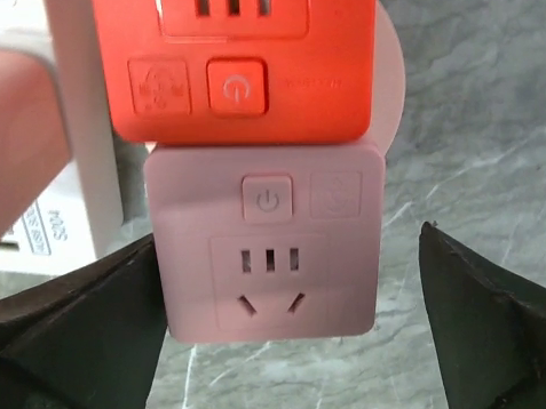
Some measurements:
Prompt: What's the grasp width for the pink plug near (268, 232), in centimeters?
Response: Roughly 5.3cm.

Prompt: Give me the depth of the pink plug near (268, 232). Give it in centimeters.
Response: I'd estimate 10.6cm.

